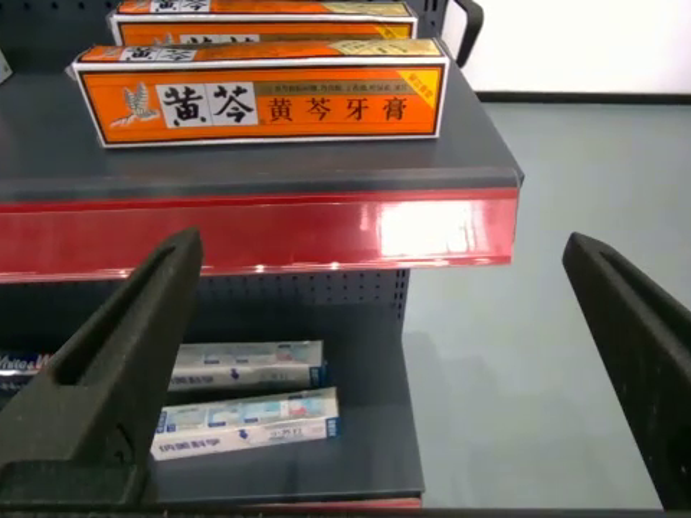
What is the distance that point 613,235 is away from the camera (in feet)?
5.83

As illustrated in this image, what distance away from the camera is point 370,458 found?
578mm

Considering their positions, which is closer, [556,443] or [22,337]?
[22,337]

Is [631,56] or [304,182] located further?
[631,56]

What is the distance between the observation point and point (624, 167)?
2081 millimetres

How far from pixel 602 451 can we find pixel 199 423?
1124 millimetres

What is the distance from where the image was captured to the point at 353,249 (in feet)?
0.84

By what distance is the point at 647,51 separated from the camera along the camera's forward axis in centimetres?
239.2

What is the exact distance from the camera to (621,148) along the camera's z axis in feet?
7.16

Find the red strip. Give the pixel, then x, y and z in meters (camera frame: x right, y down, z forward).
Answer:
(326, 229), at (-0.011, -0.016, 0.253)

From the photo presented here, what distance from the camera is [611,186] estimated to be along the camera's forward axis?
1.99 m

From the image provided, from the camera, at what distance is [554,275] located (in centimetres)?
163.2

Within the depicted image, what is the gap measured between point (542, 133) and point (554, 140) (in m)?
0.07

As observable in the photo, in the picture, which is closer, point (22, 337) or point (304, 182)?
point (304, 182)

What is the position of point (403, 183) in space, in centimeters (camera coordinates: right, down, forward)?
(3.0, -4.0, 24.7)

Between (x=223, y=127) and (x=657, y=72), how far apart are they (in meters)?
2.95

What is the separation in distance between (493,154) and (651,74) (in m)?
2.86

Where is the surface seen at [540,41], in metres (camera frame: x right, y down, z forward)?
(0.986, -1.108, 2.358)
